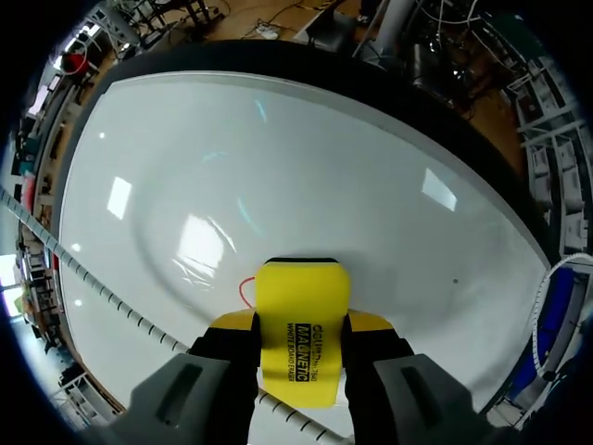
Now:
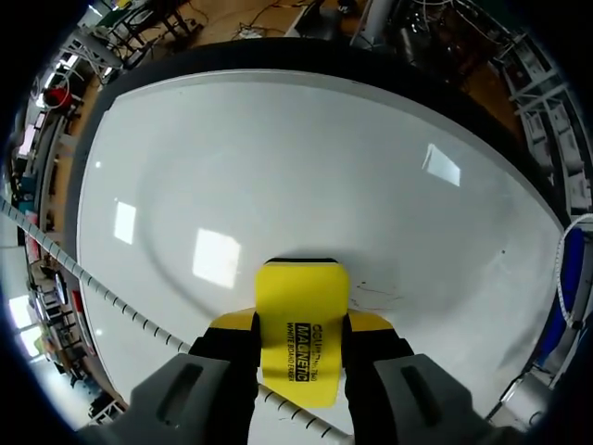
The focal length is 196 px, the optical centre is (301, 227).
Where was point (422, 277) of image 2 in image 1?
hidden
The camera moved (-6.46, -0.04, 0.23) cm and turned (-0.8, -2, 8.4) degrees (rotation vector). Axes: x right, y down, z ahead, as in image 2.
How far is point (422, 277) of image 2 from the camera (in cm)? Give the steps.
Match in image 1: hidden, so can't triangulate
Depth: about 11.9 cm
